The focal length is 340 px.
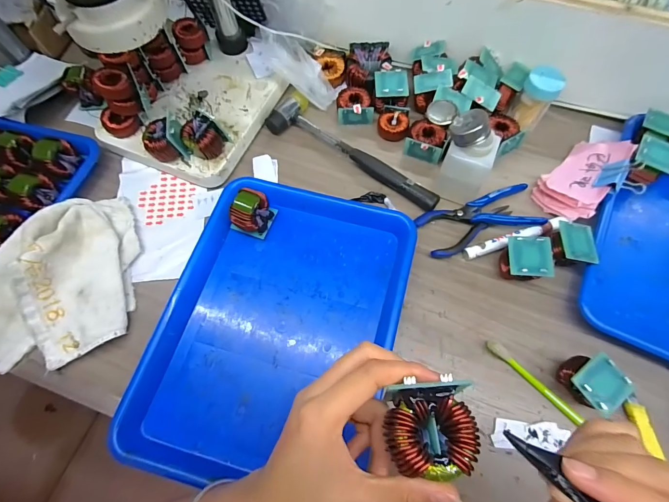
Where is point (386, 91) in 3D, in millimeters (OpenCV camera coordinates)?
(73, -216, 467)

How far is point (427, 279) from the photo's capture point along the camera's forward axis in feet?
1.325

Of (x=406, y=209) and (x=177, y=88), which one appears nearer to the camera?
(x=406, y=209)

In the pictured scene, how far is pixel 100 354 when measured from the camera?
1.252ft

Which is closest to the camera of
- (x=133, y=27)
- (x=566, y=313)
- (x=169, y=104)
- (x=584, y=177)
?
(x=133, y=27)

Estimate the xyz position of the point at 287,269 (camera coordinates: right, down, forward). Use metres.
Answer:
(-0.058, 0.024, 0.416)

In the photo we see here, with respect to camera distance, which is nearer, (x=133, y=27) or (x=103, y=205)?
(x=133, y=27)

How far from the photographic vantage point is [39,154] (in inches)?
17.42

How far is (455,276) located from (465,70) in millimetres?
286

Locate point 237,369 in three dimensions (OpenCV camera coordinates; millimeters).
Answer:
(-107, 132, 371)

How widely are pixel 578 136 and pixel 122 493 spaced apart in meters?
1.463

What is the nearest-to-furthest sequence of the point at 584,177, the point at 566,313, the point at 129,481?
the point at 566,313, the point at 584,177, the point at 129,481

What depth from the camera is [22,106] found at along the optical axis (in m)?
0.481

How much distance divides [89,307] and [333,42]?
505 millimetres

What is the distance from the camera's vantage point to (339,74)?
1.688 feet

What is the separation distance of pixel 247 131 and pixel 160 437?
1.260 ft

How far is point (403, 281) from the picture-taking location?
37.4cm

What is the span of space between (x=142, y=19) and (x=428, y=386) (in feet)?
1.329

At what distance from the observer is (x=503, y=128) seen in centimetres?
46.2

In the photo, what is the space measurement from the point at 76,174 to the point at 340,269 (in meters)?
0.370

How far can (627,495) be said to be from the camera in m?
0.129

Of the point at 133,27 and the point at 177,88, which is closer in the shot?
the point at 133,27

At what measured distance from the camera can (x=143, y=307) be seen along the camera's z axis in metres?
0.404
